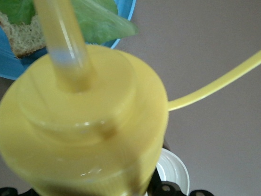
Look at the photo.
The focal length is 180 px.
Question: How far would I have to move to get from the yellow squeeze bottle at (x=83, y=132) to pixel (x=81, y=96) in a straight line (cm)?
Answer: 1.4cm or so.

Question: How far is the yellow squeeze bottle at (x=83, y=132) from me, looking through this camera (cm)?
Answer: Depth: 6.7cm.

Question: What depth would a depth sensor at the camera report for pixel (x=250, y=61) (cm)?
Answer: The depth is 27.8cm.

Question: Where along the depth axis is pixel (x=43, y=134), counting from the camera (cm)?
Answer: About 6.8cm from the camera.

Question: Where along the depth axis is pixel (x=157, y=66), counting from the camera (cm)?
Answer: 25.0cm.

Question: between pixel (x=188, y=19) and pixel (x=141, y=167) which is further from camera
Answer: Probably pixel (x=188, y=19).

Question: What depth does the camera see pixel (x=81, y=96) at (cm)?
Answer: Roughly 7.2cm.

